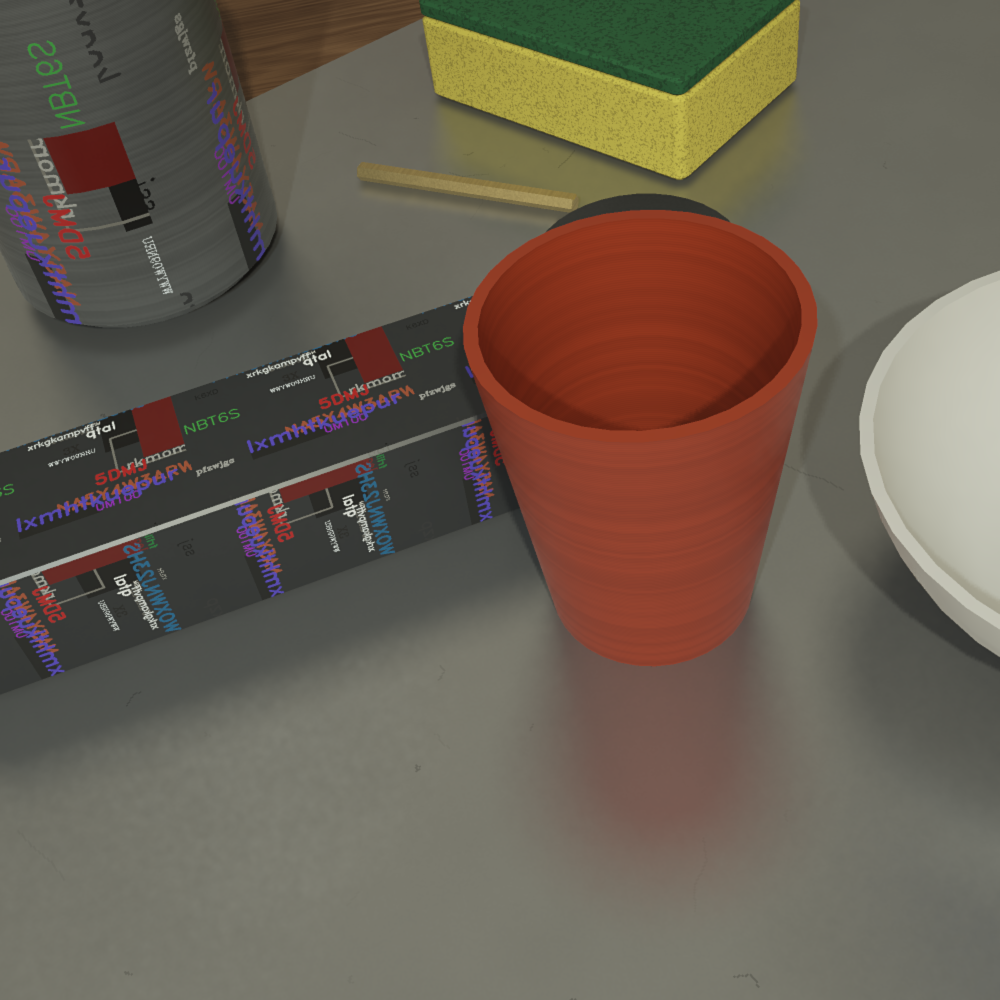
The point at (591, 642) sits 31.4 centimeters from the camera.
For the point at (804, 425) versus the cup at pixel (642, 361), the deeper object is the point at (804, 425).
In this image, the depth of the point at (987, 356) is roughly 33.0 centimeters.
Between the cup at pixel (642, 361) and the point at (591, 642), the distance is 6.7 centimeters.
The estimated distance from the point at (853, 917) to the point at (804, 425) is 14.0 centimeters.
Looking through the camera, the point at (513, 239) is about 42.9 centimeters away.
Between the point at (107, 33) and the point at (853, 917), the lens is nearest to the point at (853, 917).
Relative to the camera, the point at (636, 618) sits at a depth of 29.5 centimeters.
